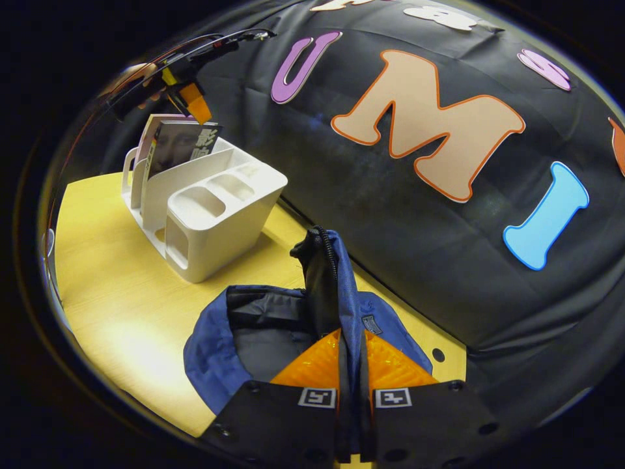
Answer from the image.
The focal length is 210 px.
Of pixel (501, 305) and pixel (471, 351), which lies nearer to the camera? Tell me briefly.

For pixel (501, 305) versus pixel (471, 351), closer to the camera is pixel (501, 305).

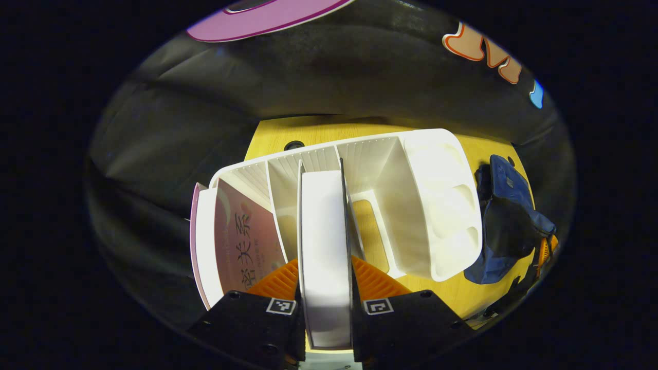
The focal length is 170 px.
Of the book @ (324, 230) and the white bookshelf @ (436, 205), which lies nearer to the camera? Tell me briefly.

For the book @ (324, 230) versus the white bookshelf @ (436, 205), closer to the camera is the book.

